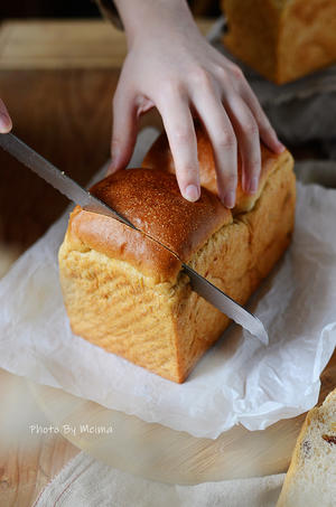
Roughly how long would you say the bread loaf at 154,278 is?
Options: 7.7 inches | 11.0 inches
7.7 inches
Estimate the distance between the camera and the bread loaf at 154,278.
Options: 88.4 inches | 45.9 inches | 23.8 inches
23.8 inches
